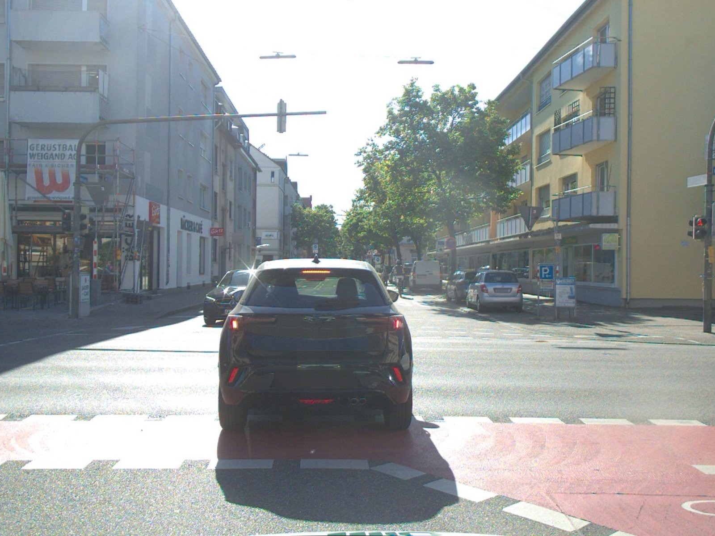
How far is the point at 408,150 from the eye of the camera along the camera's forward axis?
3514cm

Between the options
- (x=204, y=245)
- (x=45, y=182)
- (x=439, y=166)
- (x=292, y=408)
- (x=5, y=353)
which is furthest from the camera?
(x=204, y=245)

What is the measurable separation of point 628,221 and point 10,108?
23.9 m

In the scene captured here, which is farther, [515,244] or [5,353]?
[515,244]

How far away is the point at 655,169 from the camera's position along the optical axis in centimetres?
2791

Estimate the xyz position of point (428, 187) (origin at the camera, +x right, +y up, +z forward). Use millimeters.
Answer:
(4060, 4399, 41258)

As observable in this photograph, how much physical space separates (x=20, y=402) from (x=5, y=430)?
4.45ft

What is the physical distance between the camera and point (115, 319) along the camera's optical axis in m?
20.8

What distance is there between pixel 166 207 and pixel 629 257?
1946 cm

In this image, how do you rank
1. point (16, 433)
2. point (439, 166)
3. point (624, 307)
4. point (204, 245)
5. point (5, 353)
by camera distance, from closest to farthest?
point (16, 433)
point (5, 353)
point (624, 307)
point (439, 166)
point (204, 245)

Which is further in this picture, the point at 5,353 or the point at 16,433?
the point at 5,353

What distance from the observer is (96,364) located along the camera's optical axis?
1045 centimetres

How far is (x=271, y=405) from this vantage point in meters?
6.29

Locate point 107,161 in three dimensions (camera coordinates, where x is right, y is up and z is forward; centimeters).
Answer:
(-948, 387, 2724)

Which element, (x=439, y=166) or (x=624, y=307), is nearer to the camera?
(x=624, y=307)

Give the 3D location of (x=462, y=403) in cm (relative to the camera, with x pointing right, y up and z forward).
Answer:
(115, -141, 796)

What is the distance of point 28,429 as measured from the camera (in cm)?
661

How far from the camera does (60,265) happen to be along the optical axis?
90.6 feet

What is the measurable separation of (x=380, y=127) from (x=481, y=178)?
5958 mm

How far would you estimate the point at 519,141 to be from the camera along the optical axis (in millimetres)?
44849

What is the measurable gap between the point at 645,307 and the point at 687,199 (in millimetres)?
4577

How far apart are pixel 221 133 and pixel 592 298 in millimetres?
26653

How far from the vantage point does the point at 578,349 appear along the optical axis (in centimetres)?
1336
